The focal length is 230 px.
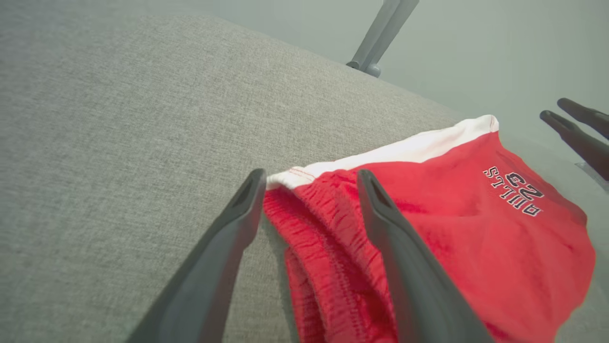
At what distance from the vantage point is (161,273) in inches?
3.94

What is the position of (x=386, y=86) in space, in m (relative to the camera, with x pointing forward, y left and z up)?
(0.276, -0.095, 0.089)

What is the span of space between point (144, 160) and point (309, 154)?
0.100 meters

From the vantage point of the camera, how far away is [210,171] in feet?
0.439

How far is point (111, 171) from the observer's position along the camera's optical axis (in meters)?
0.115

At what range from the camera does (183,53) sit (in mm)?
184

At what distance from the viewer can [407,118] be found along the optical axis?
246 mm

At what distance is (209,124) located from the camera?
15.2 centimetres

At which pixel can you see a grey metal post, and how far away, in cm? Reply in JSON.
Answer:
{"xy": [381, 37], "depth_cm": 53.1}

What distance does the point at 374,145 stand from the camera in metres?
0.197

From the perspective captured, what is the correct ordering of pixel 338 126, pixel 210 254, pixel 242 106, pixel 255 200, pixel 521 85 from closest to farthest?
pixel 210 254 → pixel 255 200 → pixel 242 106 → pixel 338 126 → pixel 521 85

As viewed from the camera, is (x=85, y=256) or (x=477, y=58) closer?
(x=85, y=256)

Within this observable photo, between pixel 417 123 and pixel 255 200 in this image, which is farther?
pixel 417 123

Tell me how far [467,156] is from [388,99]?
0.324 ft

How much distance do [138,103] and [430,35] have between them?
1.963ft

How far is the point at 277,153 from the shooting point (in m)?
0.157

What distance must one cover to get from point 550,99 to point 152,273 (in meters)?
0.946

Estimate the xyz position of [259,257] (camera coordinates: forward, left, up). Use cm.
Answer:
(11.8, 2.4, -4.9)
